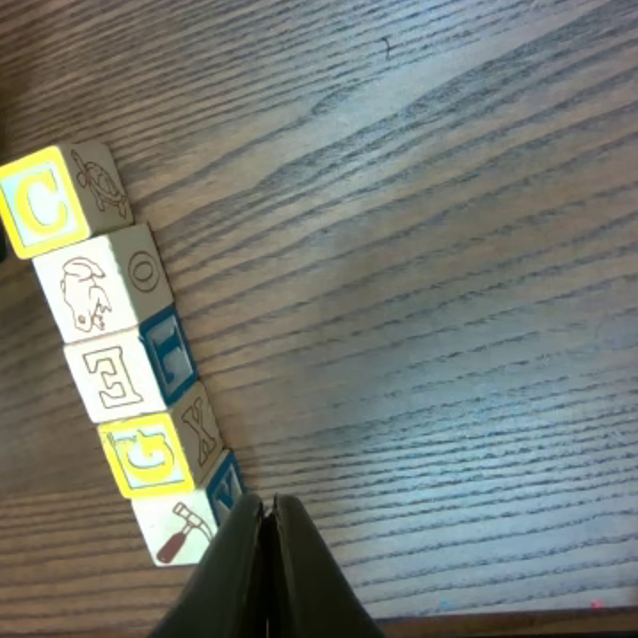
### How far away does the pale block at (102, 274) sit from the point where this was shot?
Approximately 7.2 inches.

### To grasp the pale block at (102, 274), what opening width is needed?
Approximately 1.5 inches.

